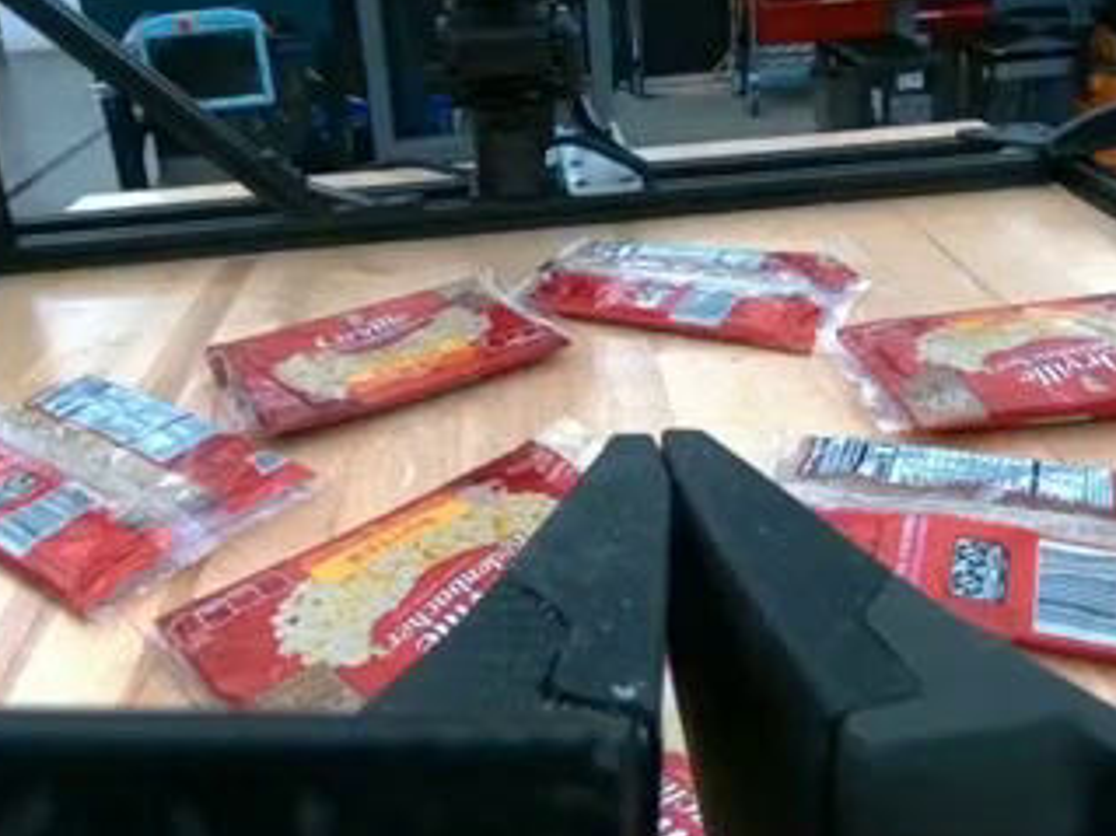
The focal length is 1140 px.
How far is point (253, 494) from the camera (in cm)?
43.2
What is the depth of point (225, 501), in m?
0.429
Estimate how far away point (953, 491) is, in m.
0.400
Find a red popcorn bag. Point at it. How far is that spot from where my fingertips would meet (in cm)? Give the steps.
Where the fingertips would meet: pixel (650, 478), depth ≈ 10.9 cm
Red popcorn bag: pixel (330, 369), depth ≈ 52.7 cm
Forward = object depth - fingertip depth = 52.7 - 10.9 = 41.8 cm
Right of the fingertips ≈ -10.8 cm
Down from the fingertips ≈ 2.1 cm
Total distance = √(forward² + right² + down²) = √(41.8² + (-10.8)² + 2.1²) = 43.2 cm
